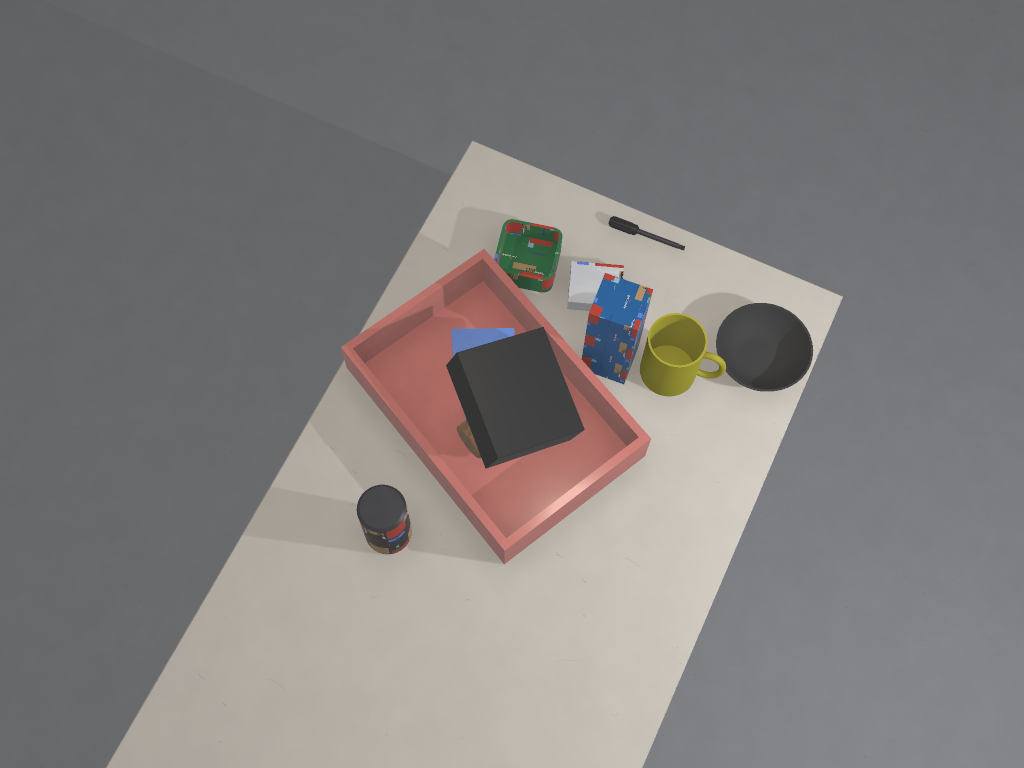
What's the z-distance of the screwdriver at (x=636, y=230) from the camera? A rough figure will do.

Close to 1.9 m.

What's the depth to the mug at (x=676, y=348)? A rough figure will do.

1.9 m, roughly.

Find the real distance, not the image one, between the box at (x=615, y=327) and the mug at (x=676, y=348). A rough figure will do.

My estimate is 0.2 m.

Who's closer to the camera, the spot at (x=240, y=471) or the box at (x=615, y=327)?

That would be the box at (x=615, y=327).

Distance from camera: which is greater, the spot at (x=358, y=321) or the spot at (x=591, y=476)?

The spot at (x=358, y=321) is deeper.

distance from camera to the spot at (x=399, y=238)? A rough figure will do.

I'd estimate 2.7 m.

What's the distance from my viewpoint to the spot at (x=783, y=579)? A rough figure will do.

The camera is 2.5 m from the spot at (x=783, y=579).

